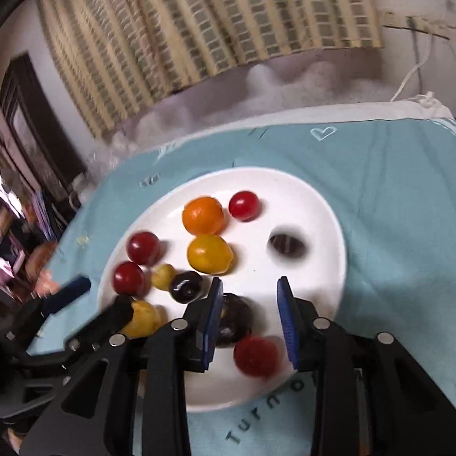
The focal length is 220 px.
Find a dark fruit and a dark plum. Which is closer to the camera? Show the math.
Dark fruit: at (233, 319), depth ≈ 14.0 cm
Dark plum: at (287, 245), depth ≈ 17.9 cm
Comparison: 14.0 < 17.9
Closer: dark fruit
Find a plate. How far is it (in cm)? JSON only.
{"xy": [324, 217], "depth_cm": 17.2}
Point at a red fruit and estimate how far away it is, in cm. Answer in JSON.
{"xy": [256, 356], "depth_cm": 11.1}
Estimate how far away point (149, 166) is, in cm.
44.4
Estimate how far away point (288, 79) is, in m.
0.704
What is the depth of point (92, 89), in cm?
67.4
